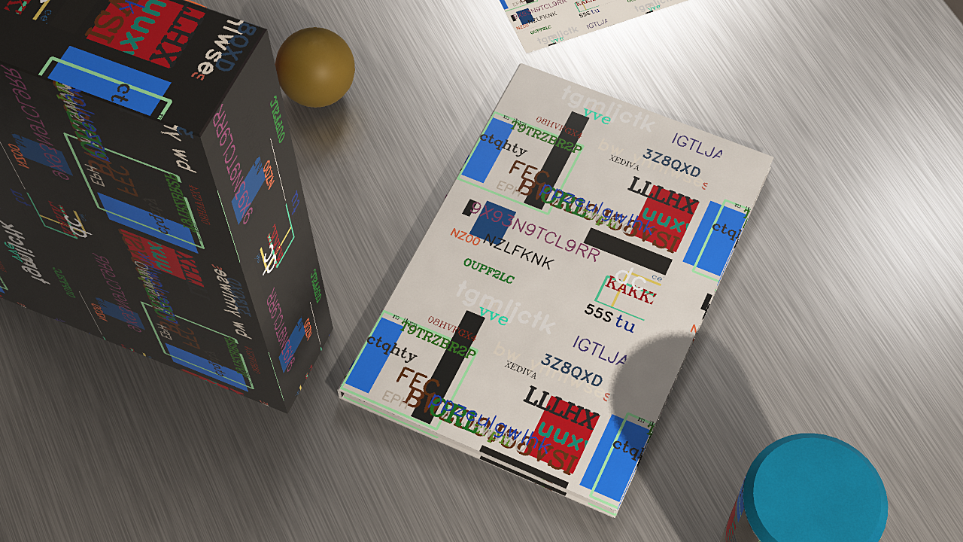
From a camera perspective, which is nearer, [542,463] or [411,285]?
[542,463]

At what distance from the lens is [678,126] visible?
918 millimetres

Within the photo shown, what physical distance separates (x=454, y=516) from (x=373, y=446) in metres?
0.06

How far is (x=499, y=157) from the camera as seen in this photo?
909mm

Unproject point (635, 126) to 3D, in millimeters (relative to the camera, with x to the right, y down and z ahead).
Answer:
(94, -88, 918)

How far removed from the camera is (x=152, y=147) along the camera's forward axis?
0.62m

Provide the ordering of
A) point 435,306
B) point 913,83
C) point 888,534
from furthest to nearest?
point 913,83, point 435,306, point 888,534

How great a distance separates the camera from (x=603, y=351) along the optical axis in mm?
846

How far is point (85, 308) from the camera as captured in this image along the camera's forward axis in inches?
32.81

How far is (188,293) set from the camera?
74.9 centimetres

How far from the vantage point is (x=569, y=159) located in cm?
90.7

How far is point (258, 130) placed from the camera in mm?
653

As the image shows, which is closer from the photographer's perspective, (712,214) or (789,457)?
(789,457)

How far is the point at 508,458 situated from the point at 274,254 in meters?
0.18

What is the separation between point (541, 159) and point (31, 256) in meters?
0.30

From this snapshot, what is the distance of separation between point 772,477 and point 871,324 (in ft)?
0.67

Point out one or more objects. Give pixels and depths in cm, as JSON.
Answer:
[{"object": "book", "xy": [560, 287], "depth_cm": 86.6}]

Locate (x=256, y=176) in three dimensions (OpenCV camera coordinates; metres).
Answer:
(-0.100, -0.042, 0.670)
